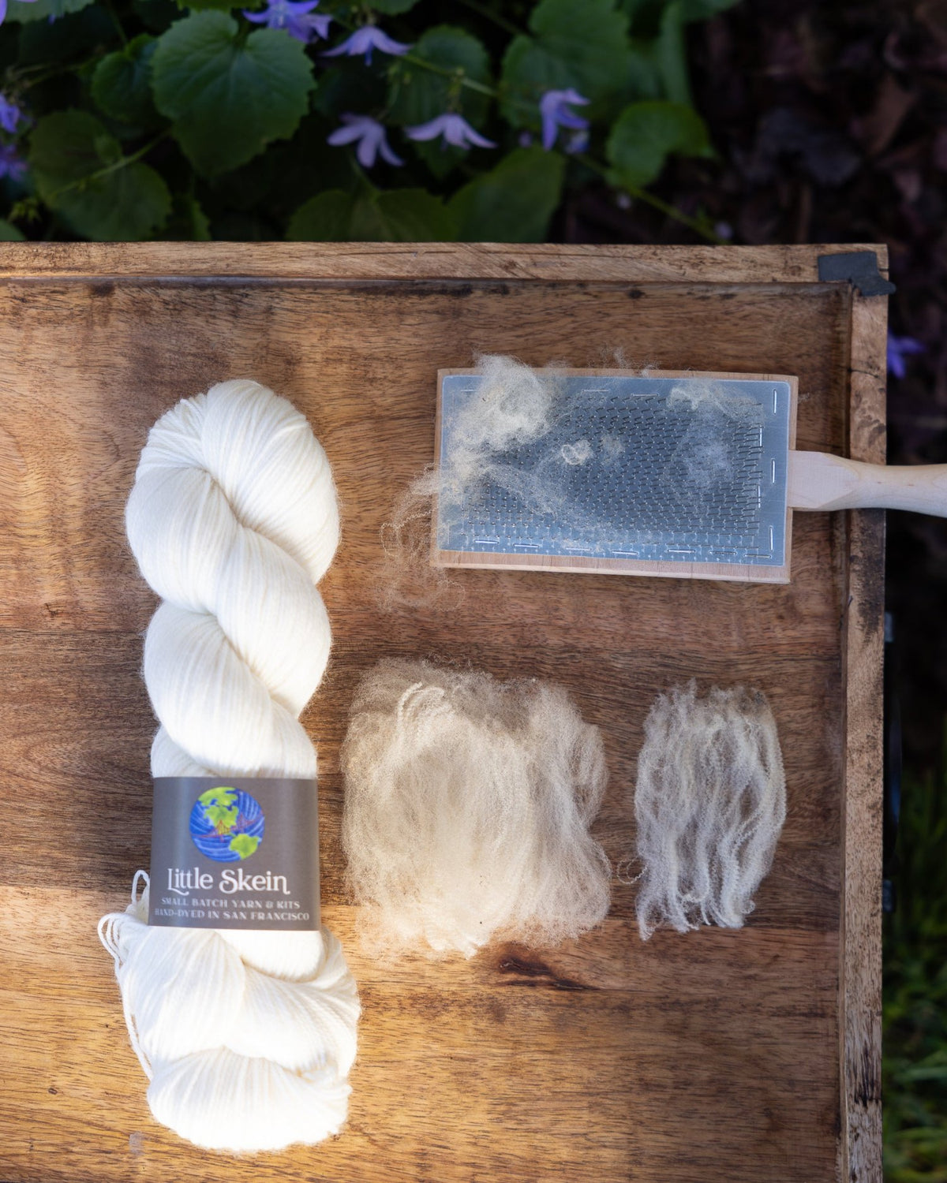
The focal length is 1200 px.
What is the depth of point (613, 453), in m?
0.516
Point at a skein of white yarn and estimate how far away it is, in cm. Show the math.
Location: (236, 718)
Opposite edges: (230, 387), (241, 1150)
Apparent size = √((241 − 230)² + (1150 − 387)²) = 763 px
Real size ≈ 30.6 cm
Depth = focal length × real size / apparent size = 1200 × 30.6 / 763 = 48.1 cm
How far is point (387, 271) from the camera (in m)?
0.533
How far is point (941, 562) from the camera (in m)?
0.679
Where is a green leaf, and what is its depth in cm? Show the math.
Location: (372, 218)
Opposite edges: (290, 219), (451, 217)
Apparent size = √((451 − 290)² + (219 − 217)²) = 161 px
Real size ≈ 7.7 cm
Depth = focal length × real size / apparent size = 1200 × 7.7 / 161 = 57.4 cm
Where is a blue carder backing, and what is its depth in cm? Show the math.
Location: (632, 473)
Opposite edges: (440, 470), (785, 463)
Apparent size = √((785 − 440)² + (470 − 463)²) = 345 px
Real size ≈ 14.8 cm
Depth = focal length × real size / apparent size = 1200 × 14.8 / 345 = 51.5 cm
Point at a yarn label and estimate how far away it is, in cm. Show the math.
Location: (234, 853)
Opposite edges: (151, 842), (317, 865)
Apparent size = √((317 − 151)² + (865 − 842)²) = 168 px
Real size ≈ 6.6 cm
Depth = focal length × real size / apparent size = 1200 × 6.6 / 168 = 47.1 cm
